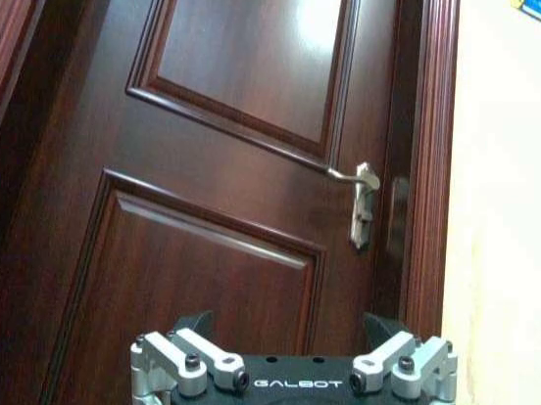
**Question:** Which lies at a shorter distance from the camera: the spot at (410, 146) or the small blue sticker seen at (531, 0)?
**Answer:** Looks like the spot at (410, 146).

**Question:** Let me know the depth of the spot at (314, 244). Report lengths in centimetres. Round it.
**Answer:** That's 67 centimetres.

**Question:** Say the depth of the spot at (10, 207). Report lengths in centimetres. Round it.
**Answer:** Somewhere near 53 centimetres.

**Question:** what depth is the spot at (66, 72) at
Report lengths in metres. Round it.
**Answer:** I'd estimate 0.61 metres.

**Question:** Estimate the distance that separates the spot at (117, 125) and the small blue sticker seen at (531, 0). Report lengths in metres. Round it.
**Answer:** Best guess: 1.02 metres.

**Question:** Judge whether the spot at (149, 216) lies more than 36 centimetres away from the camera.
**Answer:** yes

